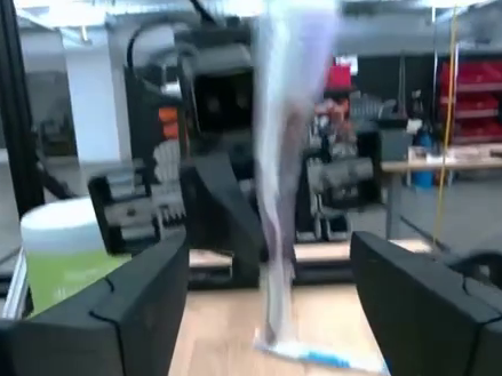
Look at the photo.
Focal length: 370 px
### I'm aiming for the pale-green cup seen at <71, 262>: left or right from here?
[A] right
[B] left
B

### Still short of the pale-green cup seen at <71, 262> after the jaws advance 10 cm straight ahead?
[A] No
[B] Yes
B

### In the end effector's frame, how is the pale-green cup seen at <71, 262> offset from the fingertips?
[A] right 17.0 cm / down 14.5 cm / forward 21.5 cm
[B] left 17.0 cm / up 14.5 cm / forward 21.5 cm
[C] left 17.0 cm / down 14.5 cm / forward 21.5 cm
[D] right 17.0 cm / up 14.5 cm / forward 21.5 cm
C

